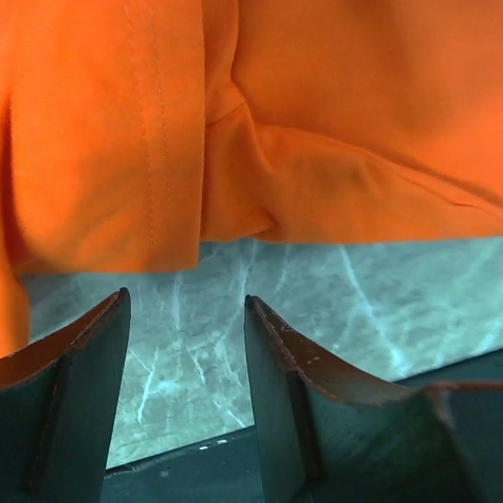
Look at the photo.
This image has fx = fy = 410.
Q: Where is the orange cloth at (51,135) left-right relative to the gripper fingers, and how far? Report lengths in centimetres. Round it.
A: 4 centimetres to the left
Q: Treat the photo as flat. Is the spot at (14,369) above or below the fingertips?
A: Below
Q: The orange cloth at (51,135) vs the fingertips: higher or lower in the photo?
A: Higher
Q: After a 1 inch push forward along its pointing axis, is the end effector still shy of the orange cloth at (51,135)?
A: Nope
